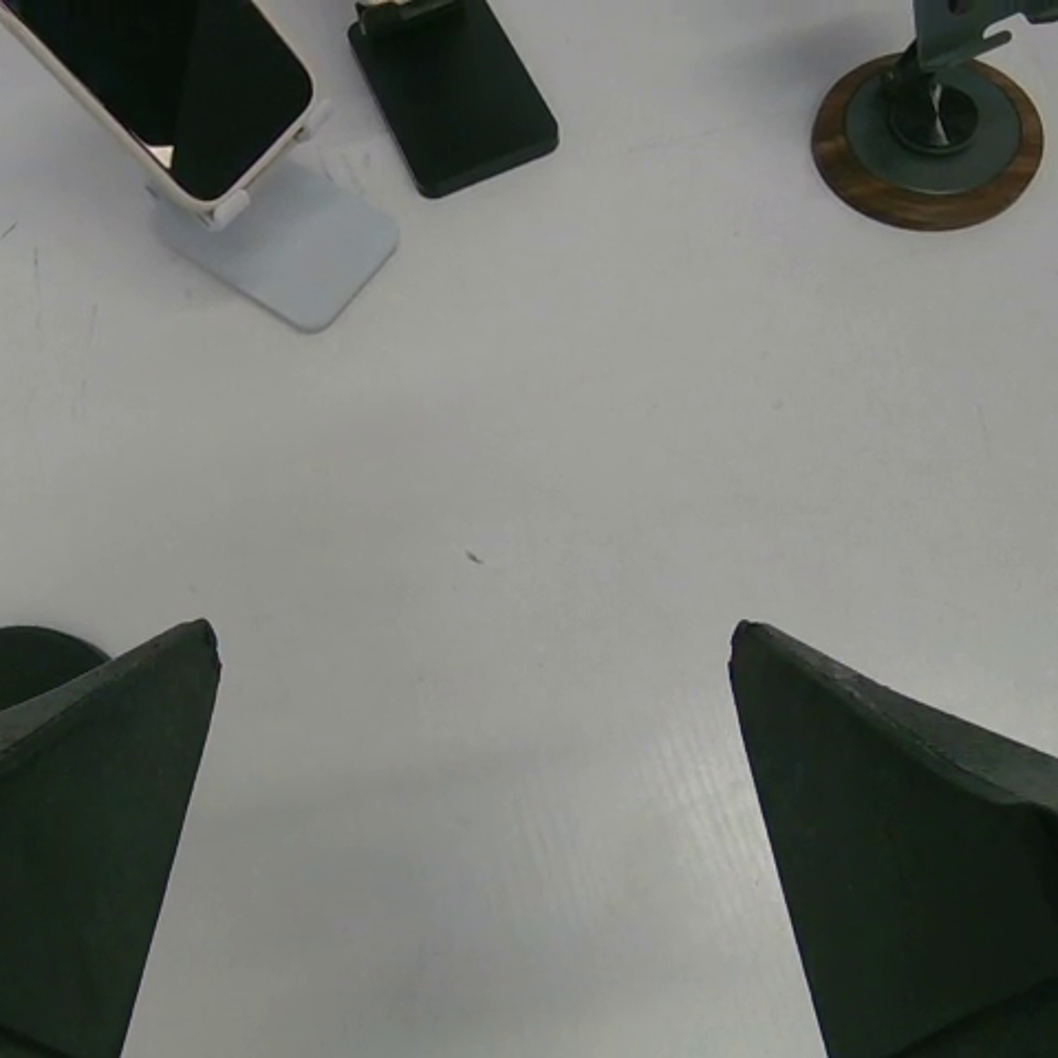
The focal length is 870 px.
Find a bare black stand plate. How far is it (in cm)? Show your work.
Position in the image: (468, 115)
Edges: (383, 115), (515, 52)
Size in pixels = √((515 − 383)² + (115 − 52)²) = 146 px
Physical size ≈ 7.0 cm
Distance from the camera = focal length × physical size / size in pixels = 870 × 7.0 / 146 = 41.7 cm
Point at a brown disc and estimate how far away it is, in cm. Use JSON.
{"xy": [913, 210], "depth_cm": 35.8}
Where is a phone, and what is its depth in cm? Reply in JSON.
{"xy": [195, 82], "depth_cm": 31.2}
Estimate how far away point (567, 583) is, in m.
0.329
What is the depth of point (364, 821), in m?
0.309
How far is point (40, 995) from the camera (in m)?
0.091
